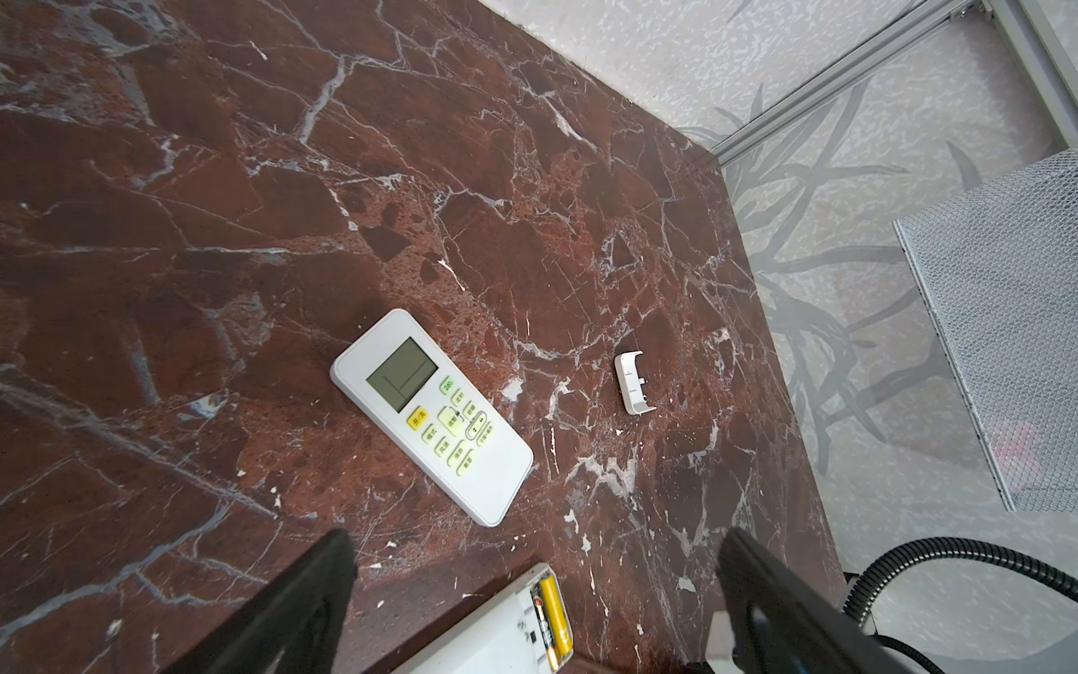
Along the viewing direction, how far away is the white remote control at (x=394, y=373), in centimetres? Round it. 22 centimetres, roughly.
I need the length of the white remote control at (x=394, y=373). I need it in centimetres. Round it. Estimated 13 centimetres.
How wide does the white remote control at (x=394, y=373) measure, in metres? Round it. 0.05 metres or so.
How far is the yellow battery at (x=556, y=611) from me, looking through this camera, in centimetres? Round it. Close to 24 centimetres.
